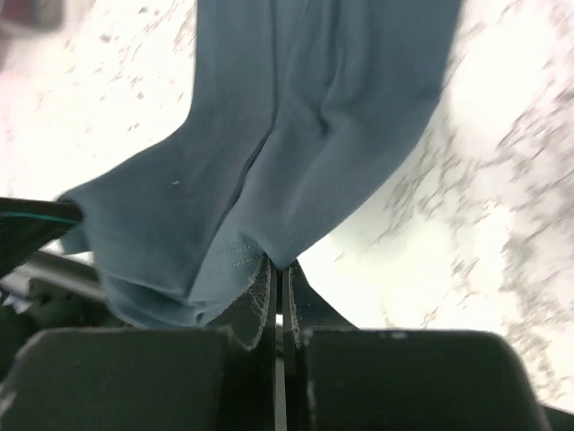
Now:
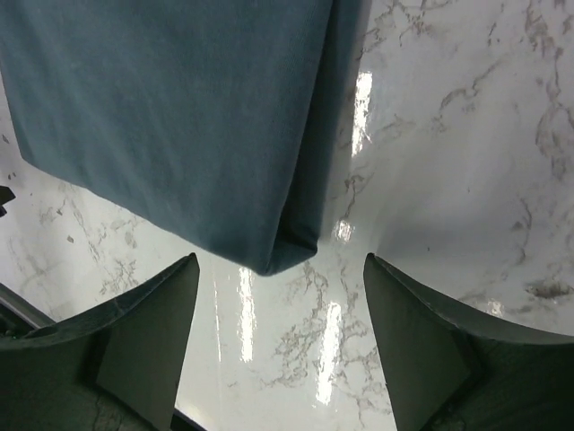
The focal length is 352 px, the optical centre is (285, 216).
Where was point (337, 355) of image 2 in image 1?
[437, 188]
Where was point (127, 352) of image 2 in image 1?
on the gripper
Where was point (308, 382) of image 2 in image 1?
[411, 223]
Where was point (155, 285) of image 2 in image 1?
on the gripper
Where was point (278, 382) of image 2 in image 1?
[385, 234]
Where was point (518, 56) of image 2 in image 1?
out of view
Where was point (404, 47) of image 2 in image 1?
out of view
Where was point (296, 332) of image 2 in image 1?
[405, 181]
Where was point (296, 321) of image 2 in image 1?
[406, 171]
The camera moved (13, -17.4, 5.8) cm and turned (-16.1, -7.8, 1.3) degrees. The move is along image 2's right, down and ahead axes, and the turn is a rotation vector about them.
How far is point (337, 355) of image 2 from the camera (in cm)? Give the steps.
In image 1: (437, 188)
Lens distortion: small
Corrected for the turn = (437, 188) rotated by (16.1, 7.8, -1.3) degrees = (509, 72)
Shift in y = 72 − 355 = -283 px
Pixels from centre = 72 − 216 = -144 px
Depth = (focal length × move down − pixels from centre × move ahead) / shift = (352 × (-17.4) − (-144) × 5.8) / (-283) = (-6124.8 − (-835.2)) / (-283) = -5289.6 / (-283) = 18.7 cm
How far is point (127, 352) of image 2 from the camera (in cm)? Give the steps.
In image 1: it moves with the camera, so can't triangulate
Depth by eye ≈ 8.3 cm
